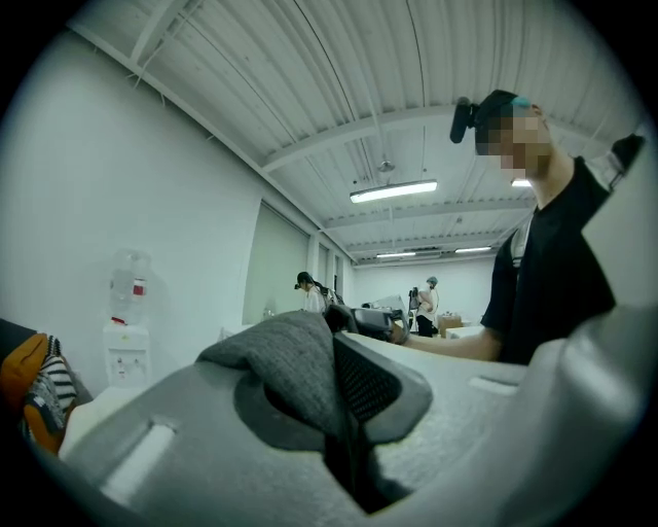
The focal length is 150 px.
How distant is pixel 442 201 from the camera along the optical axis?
8.180 feet

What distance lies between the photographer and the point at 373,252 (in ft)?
15.358

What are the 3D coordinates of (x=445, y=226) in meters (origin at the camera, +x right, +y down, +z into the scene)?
(2.960, -0.851, 3.365)

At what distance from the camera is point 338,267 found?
183.07 inches

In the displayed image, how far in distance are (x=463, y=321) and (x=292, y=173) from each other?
586.1cm

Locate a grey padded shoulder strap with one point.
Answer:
(292,366)

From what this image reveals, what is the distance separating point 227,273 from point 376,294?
4318mm

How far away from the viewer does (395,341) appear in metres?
0.256

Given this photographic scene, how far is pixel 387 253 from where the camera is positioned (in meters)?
4.555

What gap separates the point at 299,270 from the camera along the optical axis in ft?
10.138

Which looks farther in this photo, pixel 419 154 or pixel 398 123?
pixel 419 154

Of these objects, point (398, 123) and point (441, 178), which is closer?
point (398, 123)

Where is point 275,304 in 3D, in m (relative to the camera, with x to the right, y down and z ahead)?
(-0.857, 0.694, 2.330)

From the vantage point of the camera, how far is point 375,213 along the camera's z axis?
10.151ft

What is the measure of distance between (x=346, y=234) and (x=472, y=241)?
12.141 ft

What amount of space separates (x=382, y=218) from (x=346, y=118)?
2.036 metres

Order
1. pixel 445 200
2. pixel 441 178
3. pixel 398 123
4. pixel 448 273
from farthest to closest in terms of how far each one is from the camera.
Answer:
pixel 448 273 → pixel 445 200 → pixel 441 178 → pixel 398 123

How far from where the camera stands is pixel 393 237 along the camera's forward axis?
4.010 m
